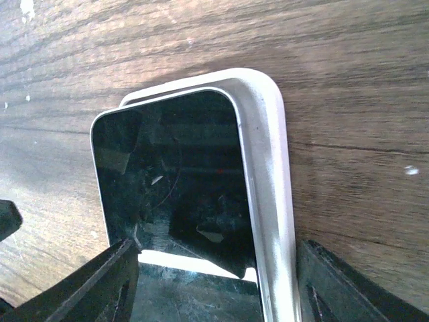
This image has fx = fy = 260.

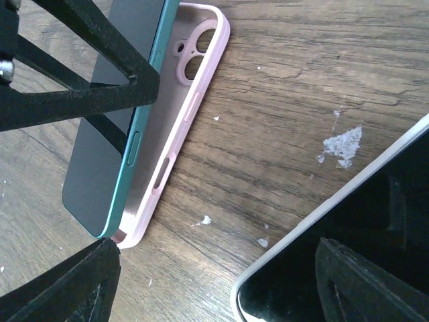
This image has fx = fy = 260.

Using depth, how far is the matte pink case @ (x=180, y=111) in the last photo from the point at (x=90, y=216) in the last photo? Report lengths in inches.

3.2

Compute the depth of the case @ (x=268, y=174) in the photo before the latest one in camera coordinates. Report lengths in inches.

3.3

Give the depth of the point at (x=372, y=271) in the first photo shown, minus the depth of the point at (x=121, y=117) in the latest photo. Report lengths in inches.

-2.1

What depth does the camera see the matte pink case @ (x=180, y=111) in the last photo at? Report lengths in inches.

5.8

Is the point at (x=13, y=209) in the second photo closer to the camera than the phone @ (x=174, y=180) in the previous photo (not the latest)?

no

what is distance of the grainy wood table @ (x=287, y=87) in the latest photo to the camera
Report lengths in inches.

5.2

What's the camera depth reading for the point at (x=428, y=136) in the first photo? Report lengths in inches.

2.9

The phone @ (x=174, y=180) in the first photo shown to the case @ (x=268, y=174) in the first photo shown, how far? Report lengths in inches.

1.4

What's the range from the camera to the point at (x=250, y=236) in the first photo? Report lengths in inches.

3.5

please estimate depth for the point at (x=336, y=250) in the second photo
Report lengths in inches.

3.2

